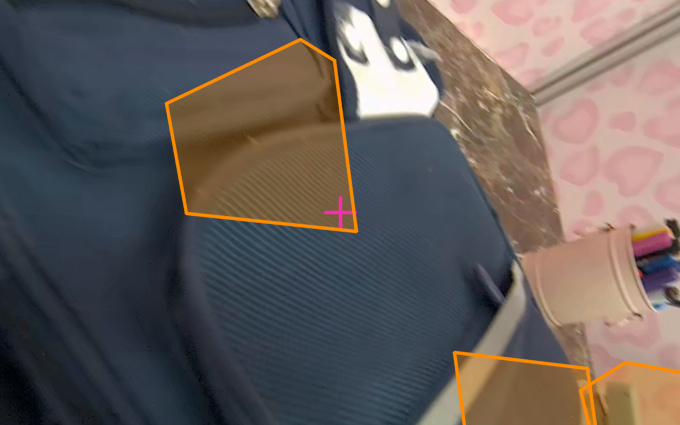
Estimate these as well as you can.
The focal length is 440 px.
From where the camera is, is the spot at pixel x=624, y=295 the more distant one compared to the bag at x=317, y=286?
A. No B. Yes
B
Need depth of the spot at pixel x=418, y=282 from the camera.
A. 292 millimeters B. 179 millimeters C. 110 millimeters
B
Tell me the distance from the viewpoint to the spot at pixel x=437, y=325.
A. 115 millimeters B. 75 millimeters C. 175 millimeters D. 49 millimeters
C
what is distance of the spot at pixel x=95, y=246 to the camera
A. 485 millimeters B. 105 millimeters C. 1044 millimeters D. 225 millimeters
B
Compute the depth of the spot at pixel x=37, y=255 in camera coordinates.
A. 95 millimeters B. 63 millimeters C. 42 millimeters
A
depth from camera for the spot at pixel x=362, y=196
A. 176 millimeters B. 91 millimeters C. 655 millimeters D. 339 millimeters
A
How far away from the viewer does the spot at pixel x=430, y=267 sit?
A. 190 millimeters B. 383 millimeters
A
